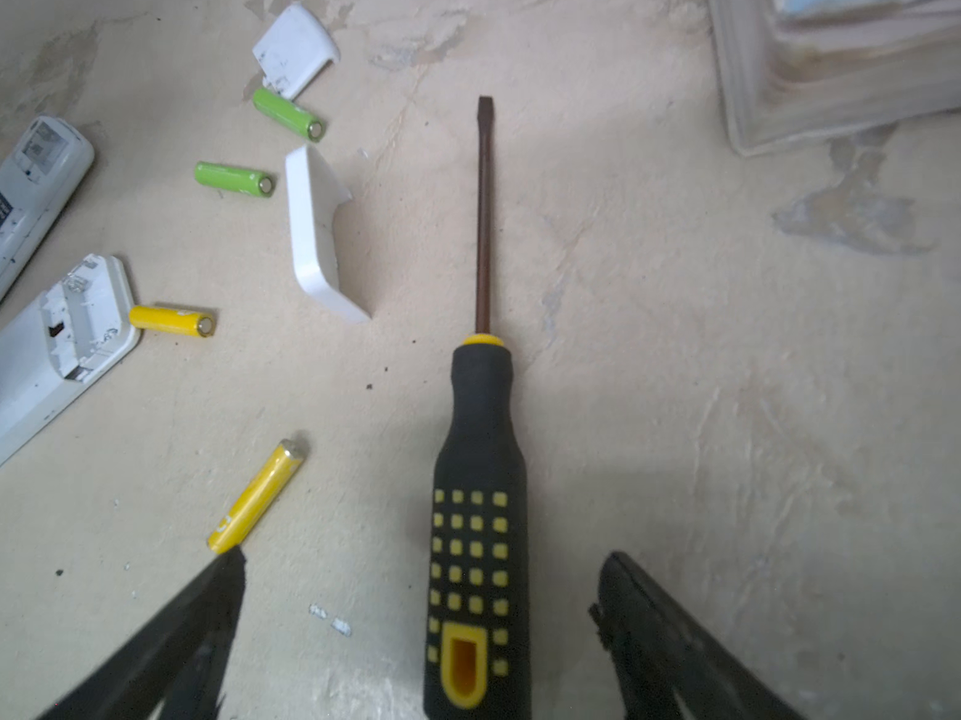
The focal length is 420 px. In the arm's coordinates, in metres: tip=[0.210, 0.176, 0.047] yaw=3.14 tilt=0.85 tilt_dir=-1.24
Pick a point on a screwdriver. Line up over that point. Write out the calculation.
Screwdriver: at (476, 644)
Where the gripper would land: (434, 574)
Gap right in the image: about 0.010 m
Gap up in the image: about -0.014 m
Image right, in the arm's axes = (cos(yaw), sin(yaw)) = (cos(3.14), sin(3.14)) = (-1.000, 0.002)
Image up, in the arm's axes = (-sin(yaw), cos(yaw)) = (-0.002, -1.000)
Move = gap right * image right + gap up * image up = 0.010 * (-1.000, 0.002) + (-0.014) * (-0.002, -1.000) = (-0.010, 0.014) m
New position = tip + move = (0.210, 0.176) + (-0.010, 0.014) = (0.200, 0.190) m
Length of the move = sqrt((-0.010)^2 + 0.014^2) = 0.017 m
Lined up already (within 0.02 m)? 0.017 < 0.02, so yes
